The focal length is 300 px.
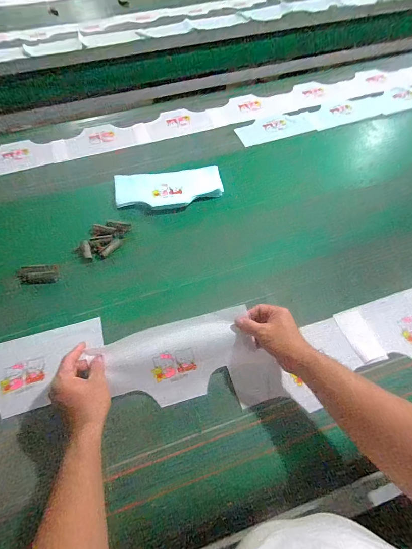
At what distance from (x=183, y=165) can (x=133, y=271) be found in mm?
459

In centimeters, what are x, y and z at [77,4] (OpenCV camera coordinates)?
(-80.0, -167.7, 189.9)

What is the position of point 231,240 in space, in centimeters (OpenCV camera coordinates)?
(6.4, -8.5, 76.8)

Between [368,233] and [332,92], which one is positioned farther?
[332,92]

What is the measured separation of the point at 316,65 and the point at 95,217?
43.62 inches

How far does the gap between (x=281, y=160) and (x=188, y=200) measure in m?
0.30

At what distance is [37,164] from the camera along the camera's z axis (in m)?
0.97

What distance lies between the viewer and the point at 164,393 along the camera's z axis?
1.825 ft

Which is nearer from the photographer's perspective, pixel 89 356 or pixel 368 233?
pixel 89 356

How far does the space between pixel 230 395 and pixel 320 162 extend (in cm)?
65.6

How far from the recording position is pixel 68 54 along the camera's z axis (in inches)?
58.48

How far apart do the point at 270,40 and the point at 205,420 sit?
4.968ft

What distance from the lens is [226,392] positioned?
1.856ft

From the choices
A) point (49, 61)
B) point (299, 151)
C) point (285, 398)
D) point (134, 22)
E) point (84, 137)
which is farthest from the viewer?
point (134, 22)

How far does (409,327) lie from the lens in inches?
24.98

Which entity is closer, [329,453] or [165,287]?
[329,453]

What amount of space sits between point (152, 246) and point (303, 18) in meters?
1.82

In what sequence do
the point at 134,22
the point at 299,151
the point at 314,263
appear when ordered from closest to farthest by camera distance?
the point at 314,263 < the point at 299,151 < the point at 134,22

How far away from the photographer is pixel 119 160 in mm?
1000

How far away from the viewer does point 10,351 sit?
603 millimetres

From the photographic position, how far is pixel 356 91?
1209mm

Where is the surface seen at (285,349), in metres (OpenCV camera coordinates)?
(0.129, 0.123, 0.489)

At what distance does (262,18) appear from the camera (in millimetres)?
1667
